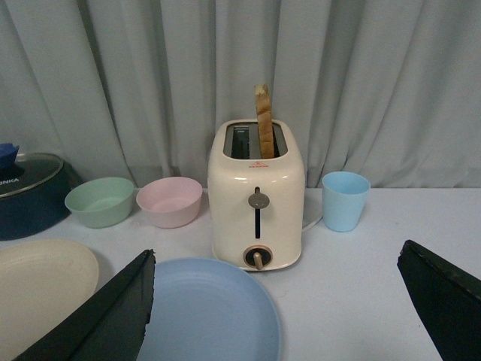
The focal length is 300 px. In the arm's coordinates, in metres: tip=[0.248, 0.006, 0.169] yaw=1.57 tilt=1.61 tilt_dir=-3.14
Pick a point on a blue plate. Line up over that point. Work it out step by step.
Blue plate: pixel (211, 309)
Going straight down, the gripper lands: below the picture
Gap right in the picture ≈ -0.054 m
Gap up in the picture ≈ 0.183 m
Picture right, in the arm's axes = (cos(yaw), sin(yaw)) = (cos(1.57), sin(1.57)) = (0.001, 1.000)
Picture up, in the arm's axes = (-sin(yaw), cos(yaw)) = (-1.000, 0.001)
Move = gap right * picture right + gap up * picture up = -0.054 * (0.001, 1.000) + 0.183 * (-1.000, 0.001) = (-0.183, -0.054) m
Goal = tip + move = (0.248, 0.006) + (-0.183, -0.054) = (0.065, -0.048) m
Length of the move = sqrt((-0.183)^2 + (-0.054)^2) = 0.191 m
Lined up to begin with (within 0.02 m)? 0.191 >= 0.02, so no
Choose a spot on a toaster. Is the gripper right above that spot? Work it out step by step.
Toaster: pixel (234, 199)
Going straight down, the gripper lands: below the picture
Gap right in the picture ≈ -0.022 m
Gap up in the picture ≈ 0.239 m
Picture right, in the arm's axes = (cos(yaw), sin(yaw)) = (cos(1.57), sin(1.57)) = (0.001, 1.000)
Picture up, in the arm's axes = (-sin(yaw), cos(yaw)) = (-1.000, 0.001)
Move = gap right * picture right + gap up * picture up = -0.022 * (0.001, 1.000) + 0.239 * (-1.000, 0.001) = (-0.239, -0.022) m
Goal = tip + move = (0.248, 0.006) + (-0.239, -0.022) = (0.009, -0.016) m
Length of the move = sqrt((-0.239)^2 + (-0.022)^2) = 0.240 m
Lined up (within 0.02 m)? 0.240 >= 0.02, so no
